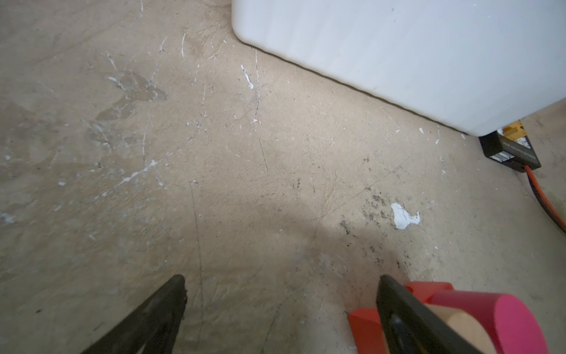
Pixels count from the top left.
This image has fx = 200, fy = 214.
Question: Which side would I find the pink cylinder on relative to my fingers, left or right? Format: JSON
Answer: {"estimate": "right"}

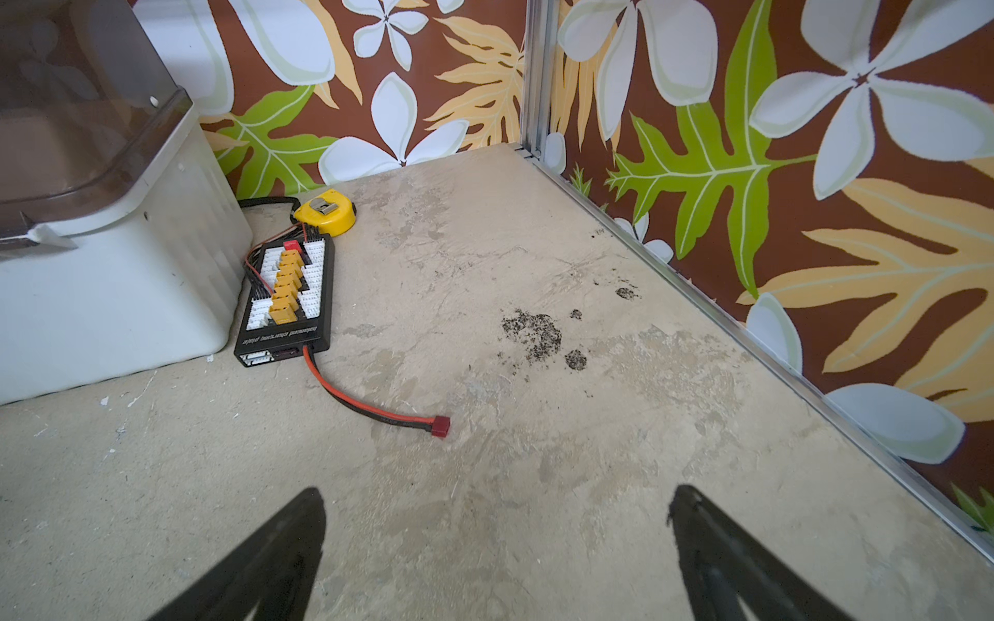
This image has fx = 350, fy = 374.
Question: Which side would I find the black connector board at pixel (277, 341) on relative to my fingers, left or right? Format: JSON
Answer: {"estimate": "left"}

